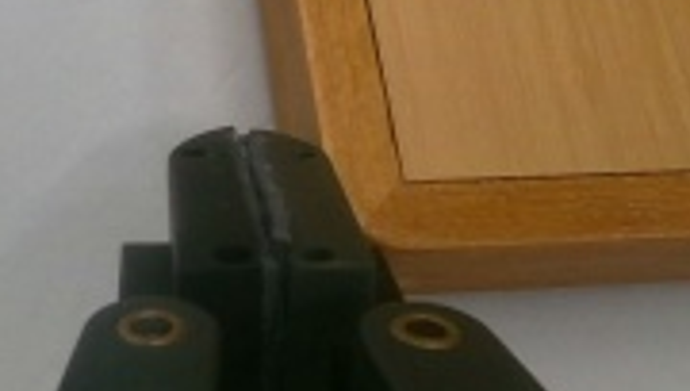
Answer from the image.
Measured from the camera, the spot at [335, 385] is 7.9 centimetres away.
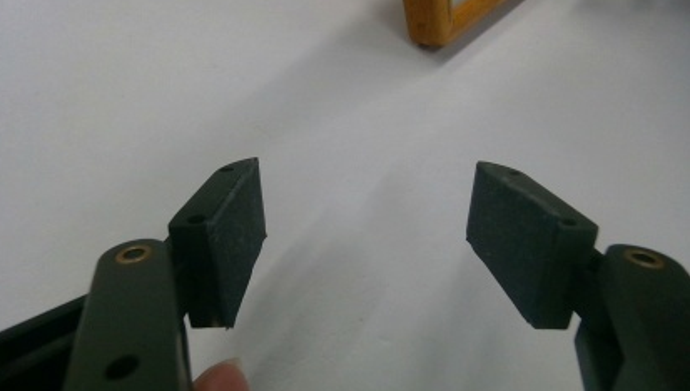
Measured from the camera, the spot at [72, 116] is 15.6 centimetres away.
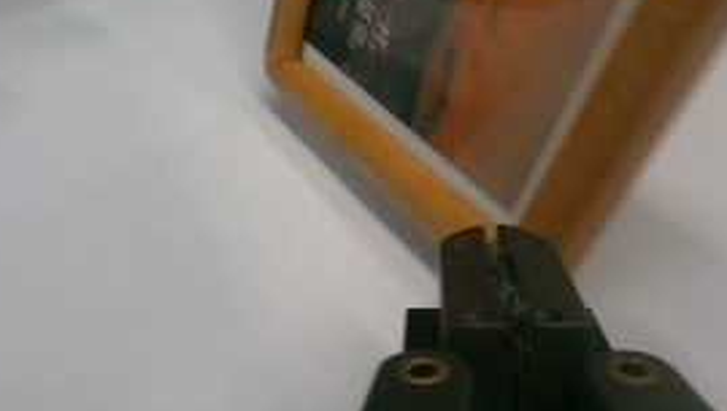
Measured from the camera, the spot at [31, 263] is 17.9 centimetres away.
